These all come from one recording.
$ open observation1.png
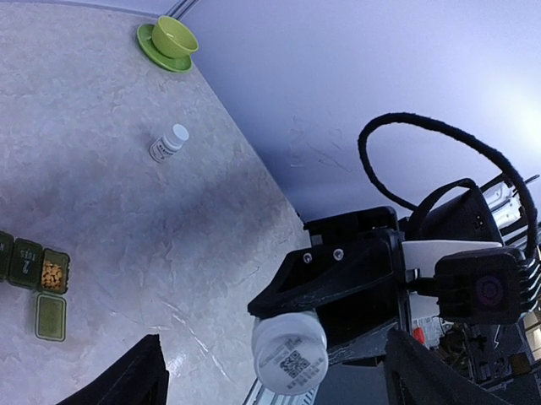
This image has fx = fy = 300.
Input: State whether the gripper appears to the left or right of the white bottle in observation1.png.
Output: right
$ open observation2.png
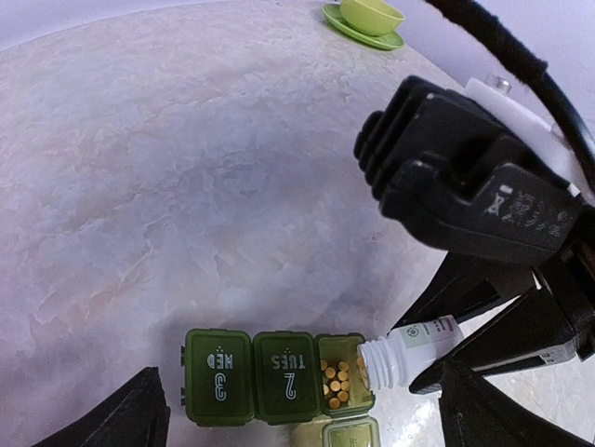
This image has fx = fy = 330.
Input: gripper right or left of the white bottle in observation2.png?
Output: left
